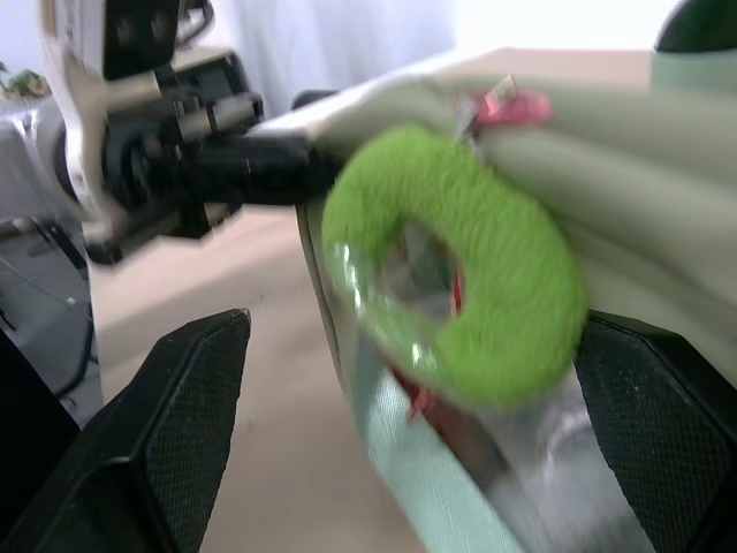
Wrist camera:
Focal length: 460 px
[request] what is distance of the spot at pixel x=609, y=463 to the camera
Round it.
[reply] ~3 in
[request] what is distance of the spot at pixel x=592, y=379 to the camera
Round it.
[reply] ~3 in
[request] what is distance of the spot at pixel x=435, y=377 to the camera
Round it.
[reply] ~4 in
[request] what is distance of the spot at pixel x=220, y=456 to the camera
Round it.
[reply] ~3 in
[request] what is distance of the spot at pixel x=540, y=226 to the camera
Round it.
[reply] ~4 in
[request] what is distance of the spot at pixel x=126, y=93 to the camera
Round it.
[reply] ~7 in
